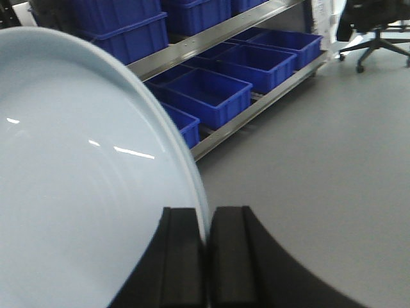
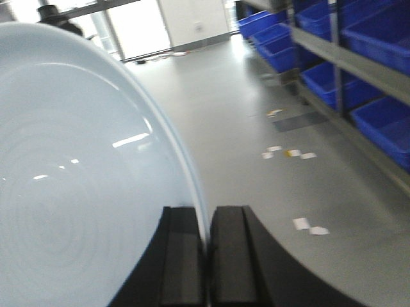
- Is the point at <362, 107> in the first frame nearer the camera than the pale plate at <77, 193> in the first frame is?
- No.
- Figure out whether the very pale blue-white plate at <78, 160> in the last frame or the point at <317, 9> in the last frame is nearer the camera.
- The very pale blue-white plate at <78, 160> in the last frame, it seems.
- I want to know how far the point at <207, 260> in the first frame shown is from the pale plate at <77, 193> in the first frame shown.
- That's roughly 0.4ft.
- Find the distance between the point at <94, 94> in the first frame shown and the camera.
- Roughly 0.6ft from the viewpoint.
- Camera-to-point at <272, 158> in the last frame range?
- It's about 6.1ft away.
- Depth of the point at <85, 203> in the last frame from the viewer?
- It's roughly 0.6ft from the lens.
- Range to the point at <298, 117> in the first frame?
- About 7.1ft from the camera.
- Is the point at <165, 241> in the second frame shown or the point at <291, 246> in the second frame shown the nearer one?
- The point at <165, 241> in the second frame shown, I think.
